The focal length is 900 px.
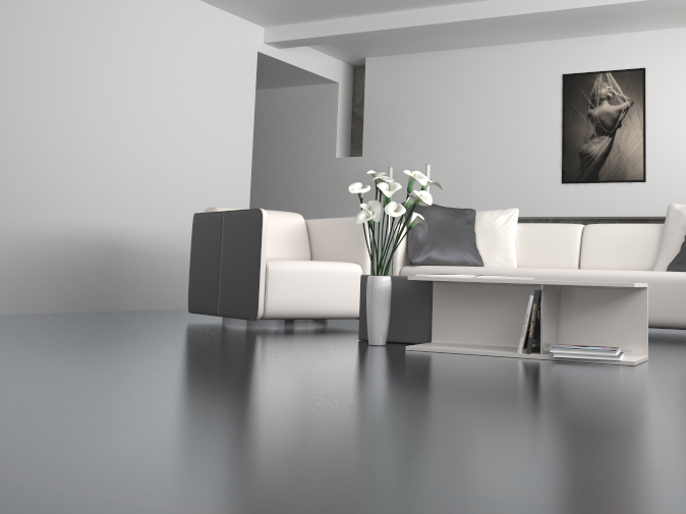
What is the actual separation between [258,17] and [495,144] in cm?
246

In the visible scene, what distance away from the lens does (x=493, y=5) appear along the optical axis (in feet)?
22.5

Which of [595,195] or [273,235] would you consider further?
[595,195]

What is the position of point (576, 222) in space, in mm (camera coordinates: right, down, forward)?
(2140, -313, 8108)

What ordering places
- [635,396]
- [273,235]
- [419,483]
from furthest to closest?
[273,235]
[635,396]
[419,483]

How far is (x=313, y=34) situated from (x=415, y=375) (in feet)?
17.5

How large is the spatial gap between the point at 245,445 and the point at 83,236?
16.1 feet

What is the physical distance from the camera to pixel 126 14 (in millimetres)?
6574

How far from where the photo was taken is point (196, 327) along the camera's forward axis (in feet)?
16.6

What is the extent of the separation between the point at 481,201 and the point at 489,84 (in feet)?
3.62

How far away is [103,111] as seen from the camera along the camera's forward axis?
253 inches

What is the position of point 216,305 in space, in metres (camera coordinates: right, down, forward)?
(-0.73, 0.28, 5.33)

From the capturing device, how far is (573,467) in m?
1.58

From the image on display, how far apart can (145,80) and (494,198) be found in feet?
10.9

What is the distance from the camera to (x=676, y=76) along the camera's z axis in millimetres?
7392

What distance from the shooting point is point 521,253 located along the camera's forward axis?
20.1 feet

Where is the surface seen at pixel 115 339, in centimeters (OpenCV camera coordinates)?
(-100, 36, 409)

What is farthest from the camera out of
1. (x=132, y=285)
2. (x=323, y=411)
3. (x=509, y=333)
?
(x=132, y=285)

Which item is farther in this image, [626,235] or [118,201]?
[118,201]

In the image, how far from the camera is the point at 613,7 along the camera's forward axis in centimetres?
646

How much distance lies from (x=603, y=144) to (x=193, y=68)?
3.57 metres

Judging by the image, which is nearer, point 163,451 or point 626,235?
point 163,451

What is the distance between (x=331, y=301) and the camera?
5201 millimetres
